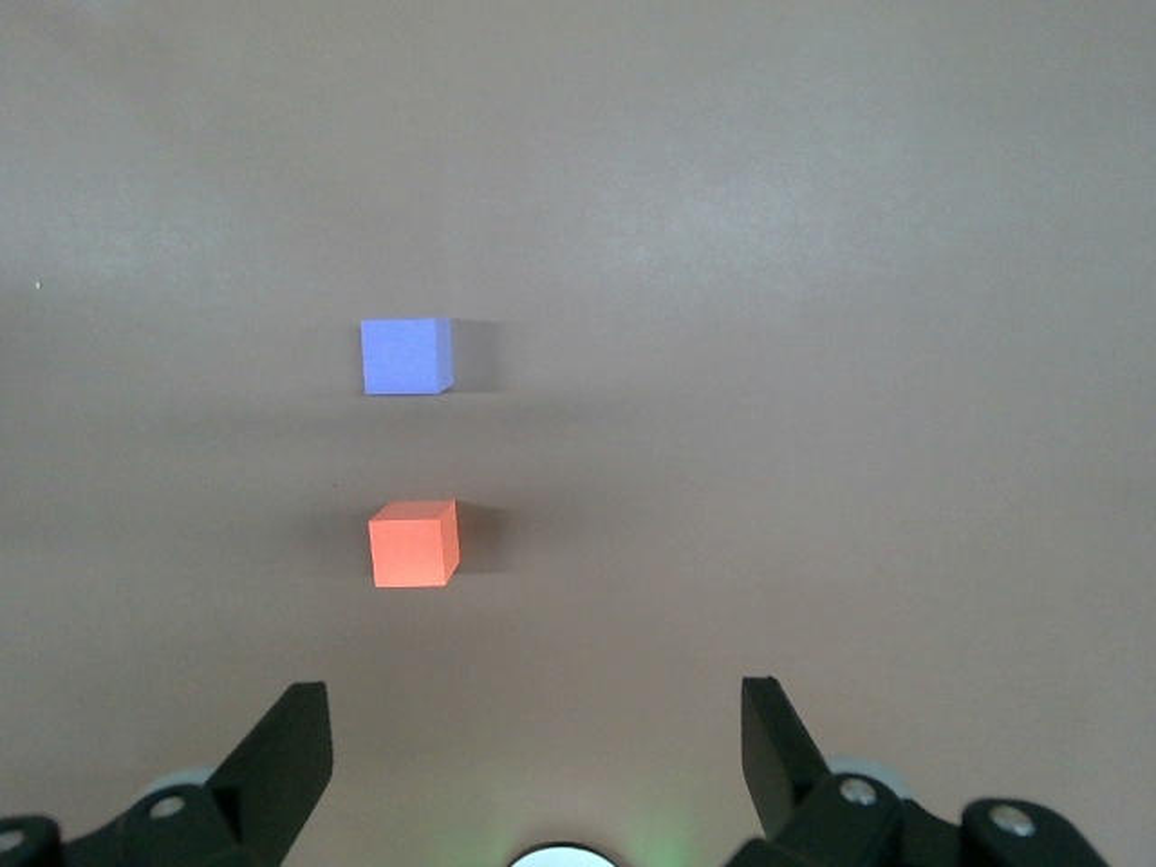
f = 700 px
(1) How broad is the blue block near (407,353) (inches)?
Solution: 2.7 in
